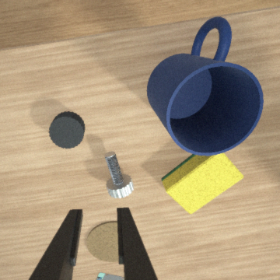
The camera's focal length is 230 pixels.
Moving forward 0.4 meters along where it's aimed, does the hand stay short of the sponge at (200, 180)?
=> no
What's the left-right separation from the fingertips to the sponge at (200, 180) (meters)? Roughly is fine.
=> right by 0.13
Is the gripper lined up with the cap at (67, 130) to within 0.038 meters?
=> no
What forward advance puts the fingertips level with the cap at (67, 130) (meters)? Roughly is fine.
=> 0.18
